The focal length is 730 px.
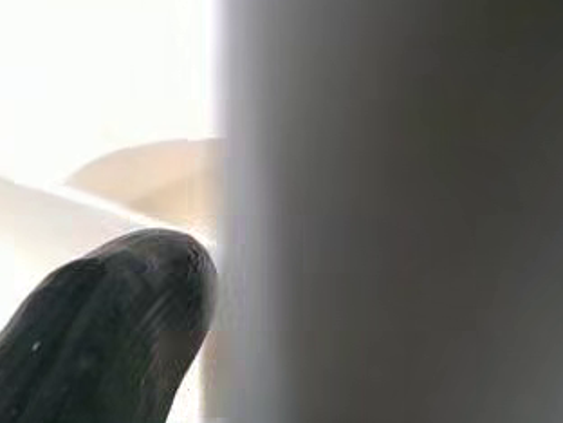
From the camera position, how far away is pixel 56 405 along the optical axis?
0.211 ft

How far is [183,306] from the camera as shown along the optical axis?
91mm

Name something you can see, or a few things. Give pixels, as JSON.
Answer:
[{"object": "leg", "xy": [506, 150]}]

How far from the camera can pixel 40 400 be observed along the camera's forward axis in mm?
64

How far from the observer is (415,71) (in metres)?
0.067

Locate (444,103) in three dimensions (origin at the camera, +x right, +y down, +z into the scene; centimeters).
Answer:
(1.5, -1.0, 6.5)

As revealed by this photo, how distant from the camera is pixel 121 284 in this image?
0.080 meters

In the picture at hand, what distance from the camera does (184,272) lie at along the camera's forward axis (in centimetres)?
9.3

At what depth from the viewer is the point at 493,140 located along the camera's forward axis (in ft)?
0.209

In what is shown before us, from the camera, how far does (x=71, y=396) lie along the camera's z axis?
2.57 inches
